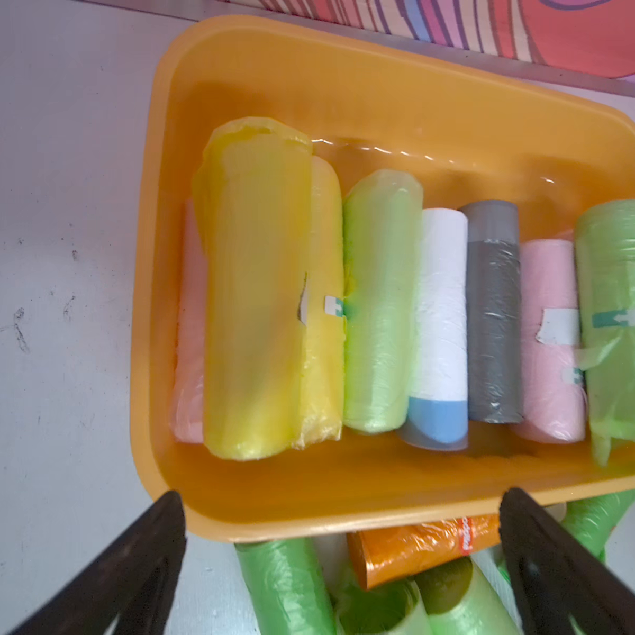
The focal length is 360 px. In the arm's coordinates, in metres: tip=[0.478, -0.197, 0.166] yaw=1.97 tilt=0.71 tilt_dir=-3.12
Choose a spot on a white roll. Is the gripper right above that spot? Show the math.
White roll: pixel (434, 428)
Where the gripper would land: (271, 436)
Gap right in the image: about 0.094 m
Gap up in the image: about 0.006 m
Image right, in the arm's axes = (cos(yaw), sin(yaw)) = (cos(1.97), sin(1.97)) = (-0.389, 0.921)
Image up, in the arm's axes = (-sin(yaw), cos(yaw)) = (-0.921, -0.389)
Move = gap right * image right + gap up * image up = 0.094 * (-0.389, 0.921) + 0.006 * (-0.921, -0.389) = (-0.042, 0.084) m
New position = tip + move = (0.478, -0.197) + (-0.042, 0.084) = (0.436, -0.113) m
Distance to move = sqrt((-0.042)^2 + 0.084^2) = 0.094 m
Lined up (within 0.02 m)? 0.094 >= 0.02, so no
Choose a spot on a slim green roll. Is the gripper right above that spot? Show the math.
Slim green roll: pixel (624, 285)
Where the gripper would land: (271, 436)
Gap right in the image: about 0.205 m
Gap up in the image: about 0.088 m
Image right, in the arm's axes = (cos(yaw), sin(yaw)) = (cos(1.97), sin(1.97)) = (-0.389, 0.921)
Image up, in the arm's axes = (-sin(yaw), cos(yaw)) = (-0.921, -0.389)
Move = gap right * image right + gap up * image up = 0.205 * (-0.389, 0.921) + 0.088 * (-0.921, -0.389) = (-0.161, 0.155) m
New position = tip + move = (0.478, -0.197) + (-0.161, 0.155) = (0.317, -0.042) m
Distance to move = sqrt((-0.161)^2 + 0.155^2) = 0.223 m
Lined up (within 0.02 m)? 0.223 >= 0.02, so no
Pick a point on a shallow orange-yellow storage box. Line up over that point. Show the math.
Shallow orange-yellow storage box: pixel (487, 135)
Where the gripper would land: (271, 436)
Gap right in the image: about 0.149 m
Gap up in the image: about 0.205 m
Image right, in the arm's axes = (cos(yaw), sin(yaw)) = (cos(1.97), sin(1.97)) = (-0.389, 0.921)
Image up, in the arm's axes = (-sin(yaw), cos(yaw)) = (-0.921, -0.389)
Move = gap right * image right + gap up * image up = 0.149 * (-0.389, 0.921) + 0.205 * (-0.921, -0.389) = (-0.247, 0.057) m
New position = tip + move = (0.478, -0.197) + (-0.247, 0.057) = (0.231, -0.140) m
Distance to move = sqrt((-0.247)^2 + 0.057^2) = 0.253 m
Lined up before moving (within 0.02 m)? 0.253 >= 0.02, so no
